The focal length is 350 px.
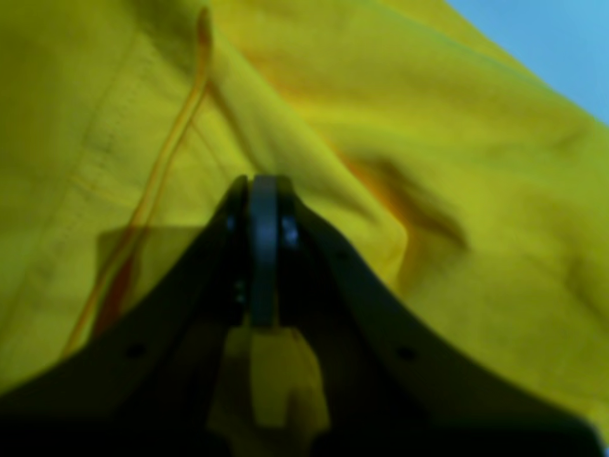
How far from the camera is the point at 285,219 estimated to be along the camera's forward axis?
0.312 feet

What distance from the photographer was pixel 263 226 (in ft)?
0.302

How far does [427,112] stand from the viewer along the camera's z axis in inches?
5.04

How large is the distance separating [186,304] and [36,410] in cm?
2.8

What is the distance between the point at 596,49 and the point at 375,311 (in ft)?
0.427

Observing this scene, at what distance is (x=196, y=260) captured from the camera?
78 mm

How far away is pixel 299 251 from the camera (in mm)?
90

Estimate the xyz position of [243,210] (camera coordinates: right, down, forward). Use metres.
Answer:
(-0.018, -0.005, 0.098)

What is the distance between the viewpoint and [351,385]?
0.232 ft

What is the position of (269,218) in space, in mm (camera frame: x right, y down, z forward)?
(-10, -3, 93)

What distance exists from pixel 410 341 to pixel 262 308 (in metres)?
0.045

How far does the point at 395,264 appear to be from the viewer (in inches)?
5.15

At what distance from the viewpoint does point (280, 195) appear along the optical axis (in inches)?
3.92

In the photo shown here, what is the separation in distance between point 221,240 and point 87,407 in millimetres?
47

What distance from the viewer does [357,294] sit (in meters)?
0.071

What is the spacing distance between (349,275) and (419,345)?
2.0 centimetres

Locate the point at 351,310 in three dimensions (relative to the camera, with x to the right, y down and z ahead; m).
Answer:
(0.008, 0.015, 0.066)
